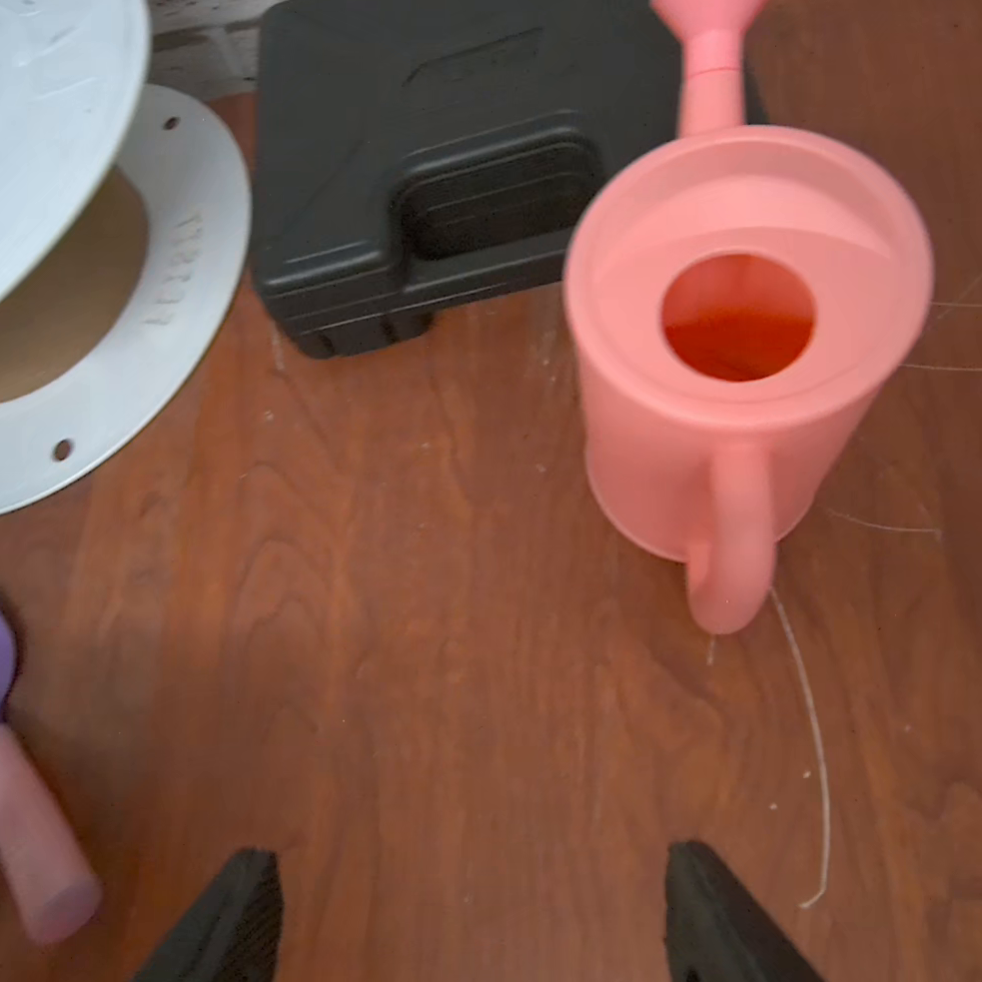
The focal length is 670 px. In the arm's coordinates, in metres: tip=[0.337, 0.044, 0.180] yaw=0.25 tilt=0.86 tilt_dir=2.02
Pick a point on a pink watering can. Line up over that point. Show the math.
Pink watering can: at (749, 258)
Where the gripper would land: (580, 828)
Gap right in the picture ≈ 0.063 m
Gap up in the picture ≈ 0.140 m
Picture right, in the arm's axes = (cos(yaw), sin(yaw)) = (cos(0.25), sin(0.25)) = (0.969, 0.247)
Picture up, in the arm's axes = (-sin(yaw), cos(yaw)) = (-0.247, 0.969)
Move = gap right × picture right + gap up × picture up = 0.063 × (0.969, 0.247) + 0.140 × (-0.247, 0.969) = (0.026, 0.151) m
Target = tip + move = (0.337, 0.044) + (0.026, 0.151) = (0.363, 0.195) m
Distance to move = √(0.026² + 0.151²) = 0.153 m
Lined up before the move (within 0.02 m)? 0.153 ≥ 0.02, so no
